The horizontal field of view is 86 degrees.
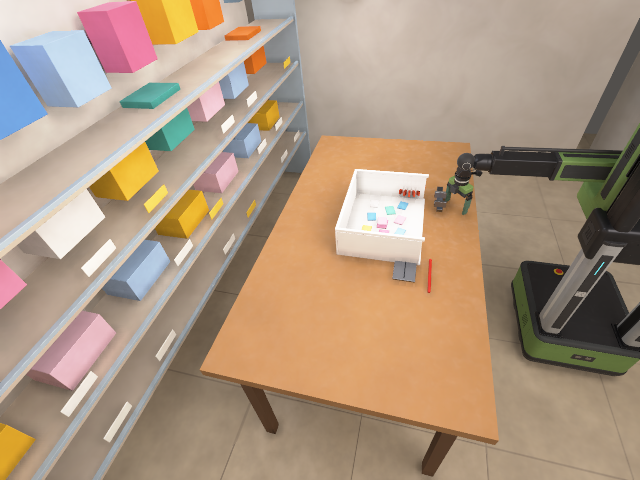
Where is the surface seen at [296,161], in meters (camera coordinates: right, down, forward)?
(-0.231, -0.772, 3.377)

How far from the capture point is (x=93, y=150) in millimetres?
1220

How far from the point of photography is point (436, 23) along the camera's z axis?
2.613 metres

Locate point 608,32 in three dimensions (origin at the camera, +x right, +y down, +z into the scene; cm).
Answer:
(201.5, -144.9, 239.8)

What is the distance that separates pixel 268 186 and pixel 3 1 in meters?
1.607

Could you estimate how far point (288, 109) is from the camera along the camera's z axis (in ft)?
9.377

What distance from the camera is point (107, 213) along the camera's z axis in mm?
1450

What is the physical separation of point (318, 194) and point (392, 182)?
0.399 meters

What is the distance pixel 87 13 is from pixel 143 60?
230 millimetres

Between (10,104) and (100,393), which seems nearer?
(10,104)

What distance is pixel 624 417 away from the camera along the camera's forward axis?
168.6 centimetres

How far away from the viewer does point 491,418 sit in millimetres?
1003

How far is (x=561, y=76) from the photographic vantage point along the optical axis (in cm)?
264.4

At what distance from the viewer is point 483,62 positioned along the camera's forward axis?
2.711 metres

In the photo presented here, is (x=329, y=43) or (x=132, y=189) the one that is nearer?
(x=132, y=189)

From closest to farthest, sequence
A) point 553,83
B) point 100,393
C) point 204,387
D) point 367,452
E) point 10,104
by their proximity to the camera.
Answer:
point 10,104 < point 100,393 < point 367,452 < point 204,387 < point 553,83

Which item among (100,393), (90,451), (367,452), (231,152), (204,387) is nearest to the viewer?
(100,393)

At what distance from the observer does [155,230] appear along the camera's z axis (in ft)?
6.411

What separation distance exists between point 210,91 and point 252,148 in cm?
57.0

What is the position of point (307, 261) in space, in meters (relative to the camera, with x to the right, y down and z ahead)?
(-0.055, 0.095, 1.511)

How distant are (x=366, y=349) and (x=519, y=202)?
7.865 feet

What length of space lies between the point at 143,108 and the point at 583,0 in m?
2.872

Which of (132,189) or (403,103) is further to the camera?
(403,103)
